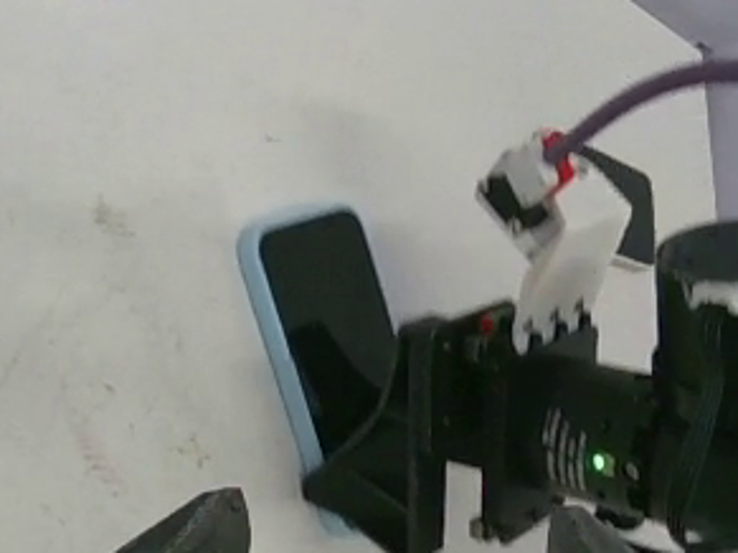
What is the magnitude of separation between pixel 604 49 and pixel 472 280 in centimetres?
27.1

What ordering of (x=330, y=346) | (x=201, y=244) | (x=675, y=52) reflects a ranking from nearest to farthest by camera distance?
(x=201, y=244), (x=330, y=346), (x=675, y=52)

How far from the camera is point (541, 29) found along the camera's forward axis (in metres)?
0.690

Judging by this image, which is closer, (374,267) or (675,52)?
(374,267)

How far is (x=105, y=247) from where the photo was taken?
1.309 ft

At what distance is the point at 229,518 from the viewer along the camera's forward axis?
140 millimetres

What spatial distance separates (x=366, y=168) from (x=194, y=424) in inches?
6.94

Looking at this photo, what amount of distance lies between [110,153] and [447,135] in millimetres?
233

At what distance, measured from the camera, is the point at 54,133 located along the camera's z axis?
0.392 meters

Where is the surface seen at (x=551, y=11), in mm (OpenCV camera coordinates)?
(126, -179, 703)

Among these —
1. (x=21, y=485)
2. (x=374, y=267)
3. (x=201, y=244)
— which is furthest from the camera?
(x=374, y=267)

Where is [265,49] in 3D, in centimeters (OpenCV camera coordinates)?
(-4.8, -10.4, 48.6)

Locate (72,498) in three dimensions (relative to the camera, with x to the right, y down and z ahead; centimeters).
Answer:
(-10.9, 8.2, 36.5)

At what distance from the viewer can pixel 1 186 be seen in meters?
0.371

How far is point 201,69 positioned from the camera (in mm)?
454

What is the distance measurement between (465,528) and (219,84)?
0.262m

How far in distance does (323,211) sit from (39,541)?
21.0cm

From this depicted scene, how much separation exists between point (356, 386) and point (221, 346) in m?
0.075

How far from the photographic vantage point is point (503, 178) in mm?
384

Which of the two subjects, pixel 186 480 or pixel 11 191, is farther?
pixel 186 480

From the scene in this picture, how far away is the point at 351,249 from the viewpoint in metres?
0.493

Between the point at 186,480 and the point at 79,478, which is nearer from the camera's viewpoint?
the point at 79,478

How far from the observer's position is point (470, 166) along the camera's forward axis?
1.965 ft
